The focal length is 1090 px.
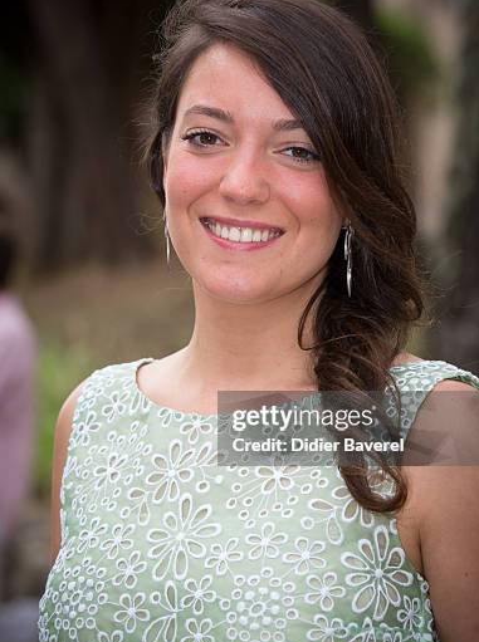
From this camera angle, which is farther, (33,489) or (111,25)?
(111,25)

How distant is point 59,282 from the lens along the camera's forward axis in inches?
459

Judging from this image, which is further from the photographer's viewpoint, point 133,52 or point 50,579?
point 133,52

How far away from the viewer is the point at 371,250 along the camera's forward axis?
2137mm

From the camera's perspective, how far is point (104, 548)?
2.07 meters

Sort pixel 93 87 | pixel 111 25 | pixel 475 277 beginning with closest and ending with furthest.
pixel 475 277 < pixel 93 87 < pixel 111 25

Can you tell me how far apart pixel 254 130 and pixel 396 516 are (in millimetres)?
745

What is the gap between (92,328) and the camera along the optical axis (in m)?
9.06

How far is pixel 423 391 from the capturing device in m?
1.94

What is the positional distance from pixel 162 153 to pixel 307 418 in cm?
67

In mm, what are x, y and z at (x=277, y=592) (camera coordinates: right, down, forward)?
(65, 465, 1874)

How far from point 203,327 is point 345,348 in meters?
0.31

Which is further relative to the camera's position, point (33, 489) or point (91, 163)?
point (91, 163)

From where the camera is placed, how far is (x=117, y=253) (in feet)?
36.7

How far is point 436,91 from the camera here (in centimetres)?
1913

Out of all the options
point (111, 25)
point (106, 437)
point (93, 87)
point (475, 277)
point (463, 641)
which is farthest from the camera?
point (111, 25)

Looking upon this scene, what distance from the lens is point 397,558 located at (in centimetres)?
186

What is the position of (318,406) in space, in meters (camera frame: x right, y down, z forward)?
(0.15, 0.16, 2.07)

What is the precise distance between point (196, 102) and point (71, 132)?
460 inches

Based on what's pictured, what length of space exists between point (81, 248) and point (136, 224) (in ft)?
3.26

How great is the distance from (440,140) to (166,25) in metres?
24.9

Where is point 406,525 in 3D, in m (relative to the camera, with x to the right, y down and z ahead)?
(0.29, 0.35, 1.86)

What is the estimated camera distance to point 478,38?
15.5 feet
